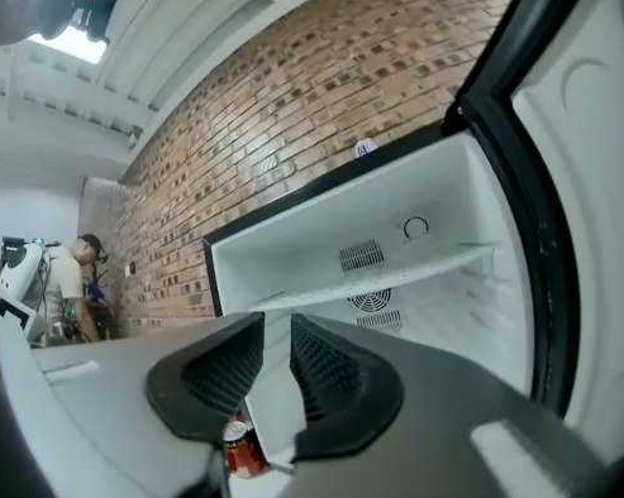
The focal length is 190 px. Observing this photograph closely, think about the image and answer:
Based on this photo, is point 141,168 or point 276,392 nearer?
point 276,392

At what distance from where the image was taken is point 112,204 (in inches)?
55.82

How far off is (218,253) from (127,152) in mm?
2143

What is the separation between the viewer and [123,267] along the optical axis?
1.205 meters

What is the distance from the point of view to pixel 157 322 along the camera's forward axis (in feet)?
3.167

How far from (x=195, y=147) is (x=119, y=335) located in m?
2.060

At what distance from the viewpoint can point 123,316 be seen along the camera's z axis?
1.238 meters

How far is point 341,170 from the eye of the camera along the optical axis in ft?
0.658

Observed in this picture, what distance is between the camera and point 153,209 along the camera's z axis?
3.197 ft

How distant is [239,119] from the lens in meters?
0.699

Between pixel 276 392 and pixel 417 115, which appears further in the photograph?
pixel 417 115

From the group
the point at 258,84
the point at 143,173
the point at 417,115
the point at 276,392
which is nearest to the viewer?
the point at 276,392

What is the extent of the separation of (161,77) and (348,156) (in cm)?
177.9

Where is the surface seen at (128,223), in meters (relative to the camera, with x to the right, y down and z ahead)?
(-1.537, -0.171, 1.164)

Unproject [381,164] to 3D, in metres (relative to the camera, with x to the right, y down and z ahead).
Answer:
(0.074, -0.084, 0.184)

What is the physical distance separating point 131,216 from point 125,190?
0.391 meters

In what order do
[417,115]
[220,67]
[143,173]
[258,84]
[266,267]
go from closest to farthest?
[266,267]
[417,115]
[258,84]
[220,67]
[143,173]

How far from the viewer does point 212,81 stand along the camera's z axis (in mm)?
787

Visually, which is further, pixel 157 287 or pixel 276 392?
pixel 157 287

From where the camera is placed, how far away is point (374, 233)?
1.271ft

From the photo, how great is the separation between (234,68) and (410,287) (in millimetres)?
1266

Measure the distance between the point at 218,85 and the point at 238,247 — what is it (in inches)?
43.49

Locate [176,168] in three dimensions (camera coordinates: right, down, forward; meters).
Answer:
(-0.784, -0.458, 0.877)
